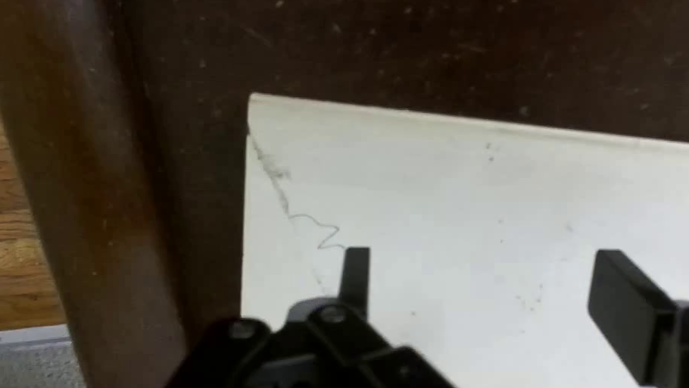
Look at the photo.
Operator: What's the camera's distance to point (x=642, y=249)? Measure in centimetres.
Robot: The camera is separated from point (x=642, y=249) by 18.8 cm.
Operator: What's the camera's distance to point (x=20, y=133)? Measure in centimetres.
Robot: The camera is separated from point (x=20, y=133) by 17.7 cm.
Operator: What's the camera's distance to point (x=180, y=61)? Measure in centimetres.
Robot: The camera is separated from point (x=180, y=61) by 19.3 cm.
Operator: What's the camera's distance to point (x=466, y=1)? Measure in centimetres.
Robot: The camera is separated from point (x=466, y=1) by 17.5 cm.
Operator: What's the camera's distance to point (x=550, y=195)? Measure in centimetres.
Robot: The camera is separated from point (x=550, y=195) by 18.7 cm.
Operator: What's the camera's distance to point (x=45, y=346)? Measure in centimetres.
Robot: The camera is separated from point (x=45, y=346) by 107.0 cm.
